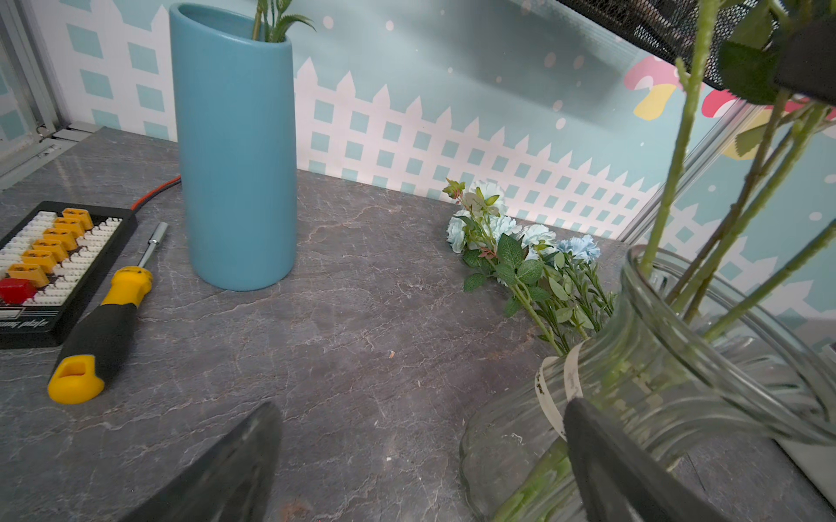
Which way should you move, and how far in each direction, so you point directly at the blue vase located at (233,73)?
12 cm left; 10 cm up
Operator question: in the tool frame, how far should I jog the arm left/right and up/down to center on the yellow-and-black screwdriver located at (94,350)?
22 cm left; 6 cm down
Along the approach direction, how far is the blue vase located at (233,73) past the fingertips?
15 cm
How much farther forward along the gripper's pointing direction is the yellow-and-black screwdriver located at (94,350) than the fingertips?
9 cm
